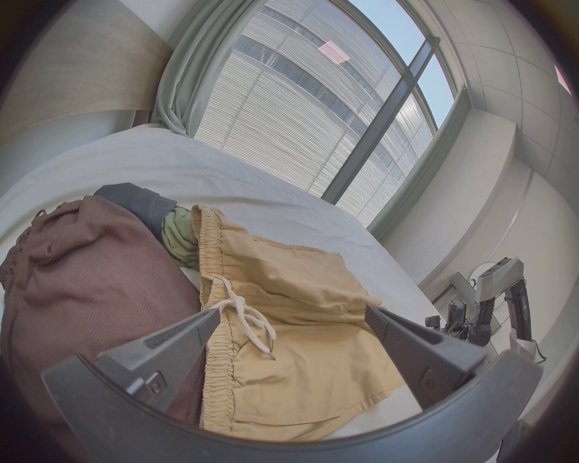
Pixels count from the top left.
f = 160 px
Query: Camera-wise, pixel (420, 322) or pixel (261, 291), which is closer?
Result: pixel (261, 291)
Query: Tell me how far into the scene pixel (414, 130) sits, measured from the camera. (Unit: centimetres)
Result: 128.0 centimeters
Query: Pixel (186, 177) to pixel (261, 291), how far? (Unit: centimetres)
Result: 41.1 centimeters
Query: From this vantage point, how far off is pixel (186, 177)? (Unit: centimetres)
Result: 40.1 centimeters
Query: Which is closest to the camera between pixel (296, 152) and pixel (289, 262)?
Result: pixel (289, 262)
